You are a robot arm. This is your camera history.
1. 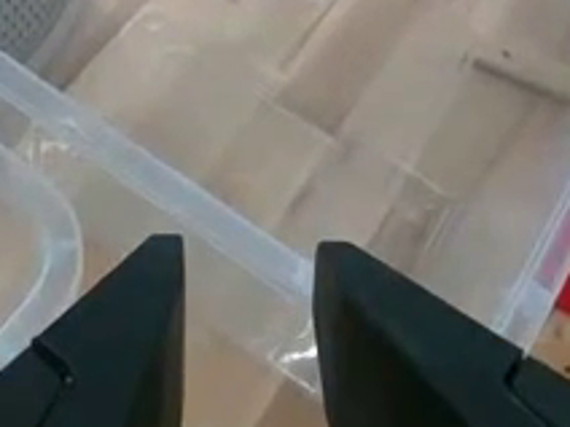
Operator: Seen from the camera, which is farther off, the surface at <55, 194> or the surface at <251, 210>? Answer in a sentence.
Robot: The farther one is the surface at <251, 210>.
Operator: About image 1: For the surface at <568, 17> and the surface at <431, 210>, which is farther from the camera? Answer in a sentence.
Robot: The surface at <431, 210> is deeper.
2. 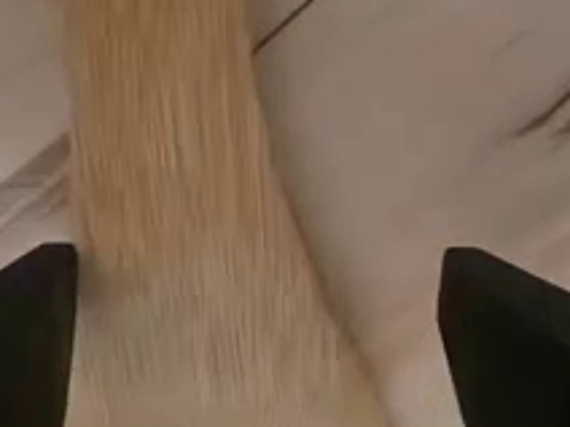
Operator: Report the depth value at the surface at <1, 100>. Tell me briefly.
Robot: Somewhere near 0.111 metres.
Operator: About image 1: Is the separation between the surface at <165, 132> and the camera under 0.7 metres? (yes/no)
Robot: Yes.
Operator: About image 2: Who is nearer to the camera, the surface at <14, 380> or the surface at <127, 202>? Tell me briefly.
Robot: The surface at <14, 380>, it seems.
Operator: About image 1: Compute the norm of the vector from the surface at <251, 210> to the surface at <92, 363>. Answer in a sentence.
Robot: That's roughly 0.394 metres.
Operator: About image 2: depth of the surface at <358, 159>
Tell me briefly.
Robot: Maybe 0.123 metres.
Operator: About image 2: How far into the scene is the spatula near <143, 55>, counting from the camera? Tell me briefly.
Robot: Maybe 0.105 metres.
